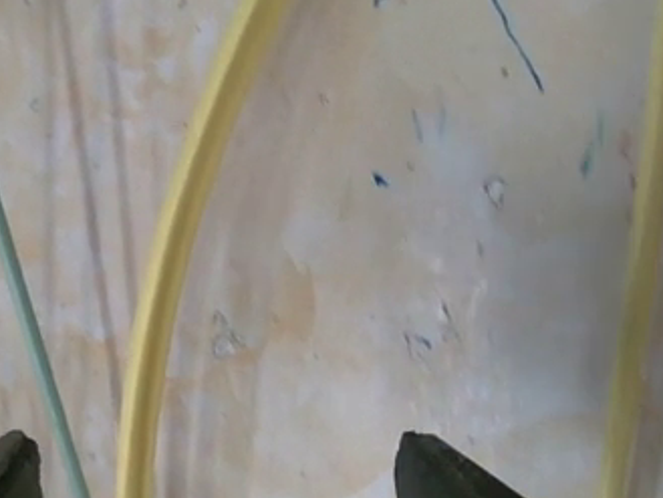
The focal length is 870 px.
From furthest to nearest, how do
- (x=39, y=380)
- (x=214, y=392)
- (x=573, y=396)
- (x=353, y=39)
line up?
(x=39, y=380) → (x=214, y=392) → (x=353, y=39) → (x=573, y=396)

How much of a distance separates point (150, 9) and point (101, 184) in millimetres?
50

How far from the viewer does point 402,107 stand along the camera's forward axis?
179mm

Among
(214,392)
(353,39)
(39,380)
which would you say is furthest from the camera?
(39,380)

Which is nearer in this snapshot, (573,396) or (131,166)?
(573,396)

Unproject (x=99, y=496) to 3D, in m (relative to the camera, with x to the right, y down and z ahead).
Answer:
(-0.073, 0.078, 0.262)

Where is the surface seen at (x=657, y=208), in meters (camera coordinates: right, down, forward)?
(0.054, -0.006, 0.151)

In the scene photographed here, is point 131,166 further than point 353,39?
Yes

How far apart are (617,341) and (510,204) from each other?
1.23 inches

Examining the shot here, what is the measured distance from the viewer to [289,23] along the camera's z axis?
0.635 ft

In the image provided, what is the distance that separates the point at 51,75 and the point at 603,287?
0.17 meters

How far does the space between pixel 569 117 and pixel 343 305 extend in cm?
6.3

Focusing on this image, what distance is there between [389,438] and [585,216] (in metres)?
0.07

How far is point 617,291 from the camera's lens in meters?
0.16

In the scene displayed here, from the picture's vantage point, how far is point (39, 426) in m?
0.28

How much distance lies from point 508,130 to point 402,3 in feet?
0.11

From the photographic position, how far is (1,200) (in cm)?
27.3

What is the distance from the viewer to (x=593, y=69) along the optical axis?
6.11 inches

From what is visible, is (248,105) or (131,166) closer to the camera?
(248,105)

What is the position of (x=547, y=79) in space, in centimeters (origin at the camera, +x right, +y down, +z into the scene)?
(3.7, -2.9, 16.0)

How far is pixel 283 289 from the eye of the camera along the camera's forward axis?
0.671ft

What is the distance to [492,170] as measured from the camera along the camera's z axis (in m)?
0.17

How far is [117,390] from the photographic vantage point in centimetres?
24.9
